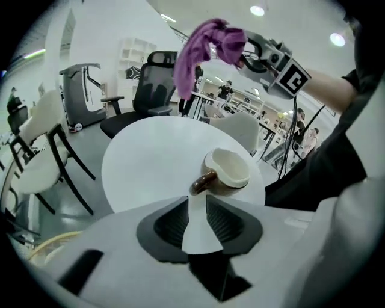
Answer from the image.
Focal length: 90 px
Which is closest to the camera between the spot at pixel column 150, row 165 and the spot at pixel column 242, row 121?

The spot at pixel column 150, row 165.

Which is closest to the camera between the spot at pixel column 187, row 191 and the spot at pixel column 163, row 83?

The spot at pixel column 187, row 191.

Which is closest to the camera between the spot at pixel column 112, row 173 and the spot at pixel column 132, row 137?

The spot at pixel column 112, row 173.

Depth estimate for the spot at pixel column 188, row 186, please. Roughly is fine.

Around 7 in.

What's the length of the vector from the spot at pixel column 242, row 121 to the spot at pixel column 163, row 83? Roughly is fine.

Around 30 in.

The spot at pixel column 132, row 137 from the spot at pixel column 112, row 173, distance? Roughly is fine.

Around 4 in.

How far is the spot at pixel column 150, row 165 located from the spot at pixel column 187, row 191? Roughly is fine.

Around 4 in.

